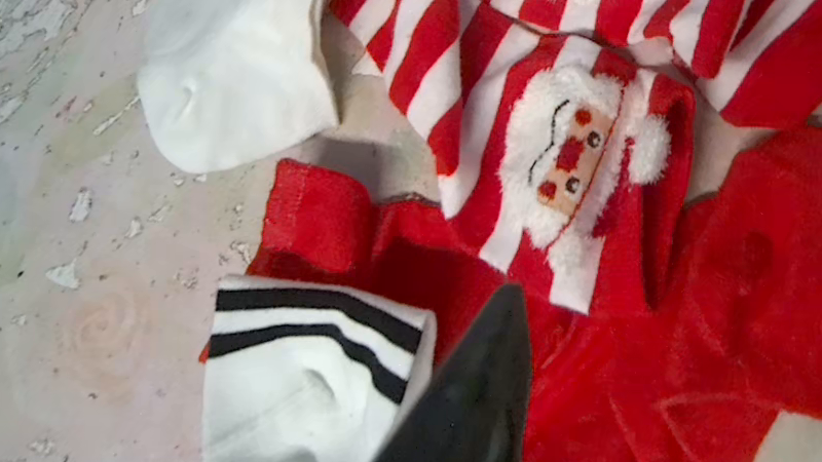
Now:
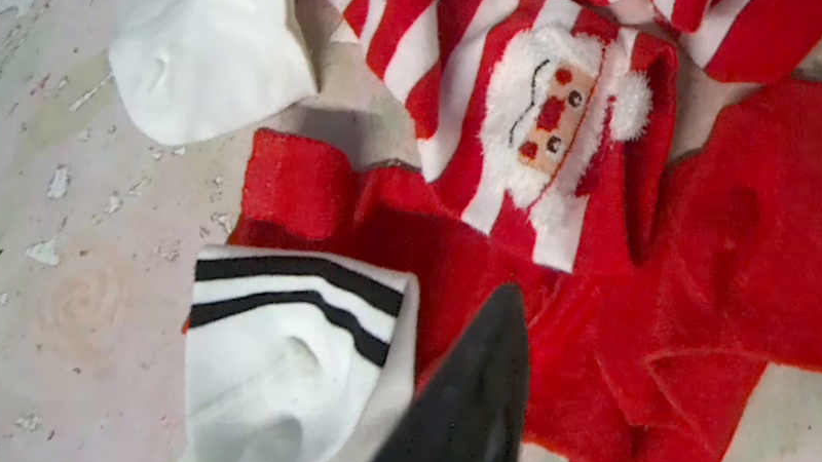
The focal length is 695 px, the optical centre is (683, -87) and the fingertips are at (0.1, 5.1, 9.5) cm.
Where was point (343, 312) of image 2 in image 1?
[361, 347]
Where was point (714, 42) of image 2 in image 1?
[731, 87]
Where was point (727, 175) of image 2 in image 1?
[743, 220]
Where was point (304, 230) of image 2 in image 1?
[324, 262]
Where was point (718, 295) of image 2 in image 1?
[732, 341]
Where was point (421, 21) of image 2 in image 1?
[445, 57]
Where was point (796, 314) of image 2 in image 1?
[809, 362]
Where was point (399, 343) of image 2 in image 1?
[415, 380]
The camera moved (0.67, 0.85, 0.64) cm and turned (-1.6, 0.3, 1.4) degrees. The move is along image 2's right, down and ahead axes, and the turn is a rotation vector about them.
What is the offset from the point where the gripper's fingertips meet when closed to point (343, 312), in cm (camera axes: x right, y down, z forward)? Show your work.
Same point in image 1: (361, 347)
Lens distortion: small
Without the rotation = (361, 347) rotated by (1.6, -0.3, -1.4) degrees = (372, 329)
Disparity in x = 372 - 343 = 29 px
Pixels from centre = 372 - 683 = -311 px
Depth = (focal length * move right - pixels from centre * move ahead) / disparity = (695 * 0.67 - (-311) * 0.64) / 29 = (465.65 - (-199.04)) / 29 = 664.69 / 29 = 22.9 cm
Right of the camera: about -11.3 cm
Down from the camera: about 12.3 cm
Offset = (right, down, depth) - fingertips = (-11.3, 12.3, 22.9) - (0.1, 5.1, 9.5) = (-11.4, 7.2, 13.4) cm
Is that point where the fingertips would close? no
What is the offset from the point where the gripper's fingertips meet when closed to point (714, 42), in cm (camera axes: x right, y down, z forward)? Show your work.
Same point in image 1: (731, 87)
Lens distortion: small, but non-square pixels can throw off triangulation
Depth: about 25.1 cm
Right of the camera: about 1.1 cm
Down from the camera: about 4.4 cm
Offset = (right, down, depth) - fingertips = (1.1, 4.4, 25.1) - (0.1, 5.1, 9.5) = (1.0, -0.7, 15.6) cm
Is that point where the fingertips would close? no
